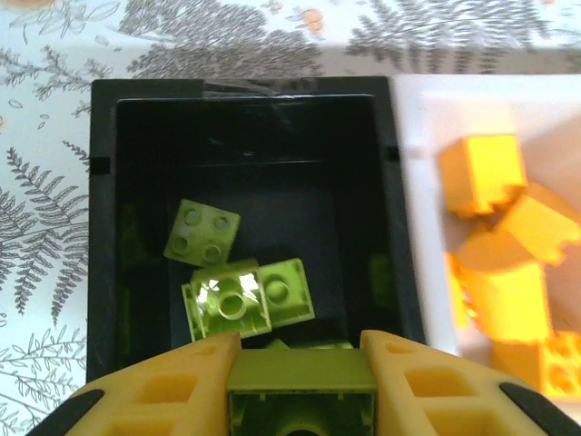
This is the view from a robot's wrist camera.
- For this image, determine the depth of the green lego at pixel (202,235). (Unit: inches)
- 7.1 in
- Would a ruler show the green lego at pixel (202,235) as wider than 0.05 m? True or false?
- False
